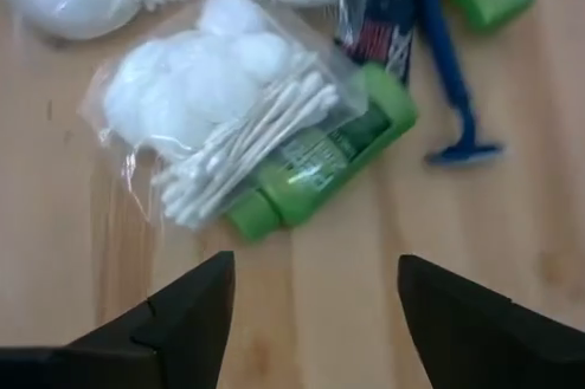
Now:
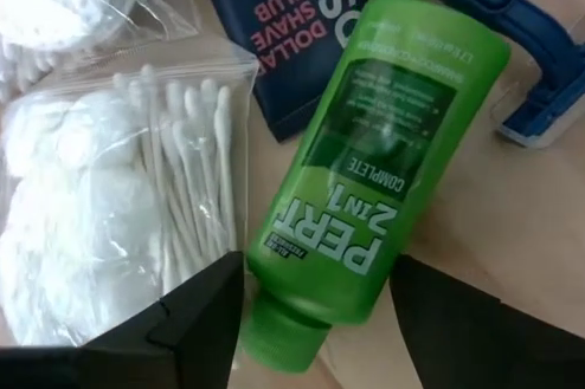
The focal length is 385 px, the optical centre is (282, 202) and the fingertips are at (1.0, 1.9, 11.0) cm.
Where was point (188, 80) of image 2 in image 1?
[322, 77]
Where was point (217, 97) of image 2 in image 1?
[327, 97]
